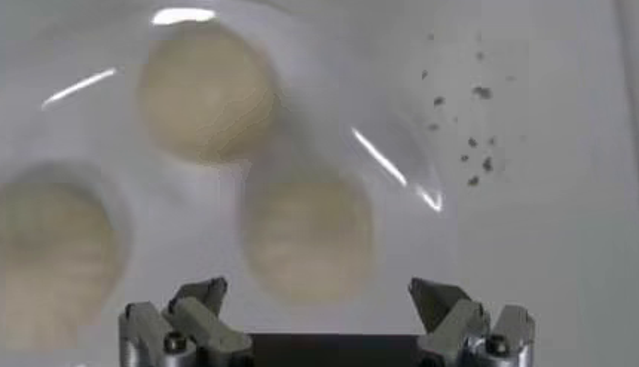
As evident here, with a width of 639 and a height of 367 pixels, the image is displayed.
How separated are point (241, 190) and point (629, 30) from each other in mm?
328

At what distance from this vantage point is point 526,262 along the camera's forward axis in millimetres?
346

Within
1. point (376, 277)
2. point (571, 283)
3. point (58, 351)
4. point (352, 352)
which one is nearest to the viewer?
point (352, 352)

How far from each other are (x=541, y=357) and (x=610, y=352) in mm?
58

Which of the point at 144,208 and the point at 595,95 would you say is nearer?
the point at 144,208

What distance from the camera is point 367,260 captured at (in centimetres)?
31.3

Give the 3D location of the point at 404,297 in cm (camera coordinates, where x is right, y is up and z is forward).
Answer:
(5.4, -7.3, 31.7)

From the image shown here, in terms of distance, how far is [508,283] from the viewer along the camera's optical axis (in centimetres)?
34.1

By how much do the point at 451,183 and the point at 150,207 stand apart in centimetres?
19.4

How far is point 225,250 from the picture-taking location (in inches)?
11.36

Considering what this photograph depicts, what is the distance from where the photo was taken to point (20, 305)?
0.836ft

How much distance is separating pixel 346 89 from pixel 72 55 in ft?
0.533

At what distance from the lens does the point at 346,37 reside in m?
0.319

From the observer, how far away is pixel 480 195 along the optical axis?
1.116 feet

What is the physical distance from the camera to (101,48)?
0.877 ft

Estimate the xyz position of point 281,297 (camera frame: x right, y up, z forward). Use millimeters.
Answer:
(-24, -69, 296)

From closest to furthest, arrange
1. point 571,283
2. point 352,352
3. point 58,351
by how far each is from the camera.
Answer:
point 352,352 < point 58,351 < point 571,283

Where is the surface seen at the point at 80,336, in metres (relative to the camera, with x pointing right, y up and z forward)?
(-0.132, -0.084, 0.263)

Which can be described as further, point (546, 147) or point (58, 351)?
point (546, 147)

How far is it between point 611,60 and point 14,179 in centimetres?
41.9

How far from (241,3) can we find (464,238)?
209 mm

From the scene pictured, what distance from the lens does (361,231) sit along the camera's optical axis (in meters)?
0.313

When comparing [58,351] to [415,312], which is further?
[415,312]
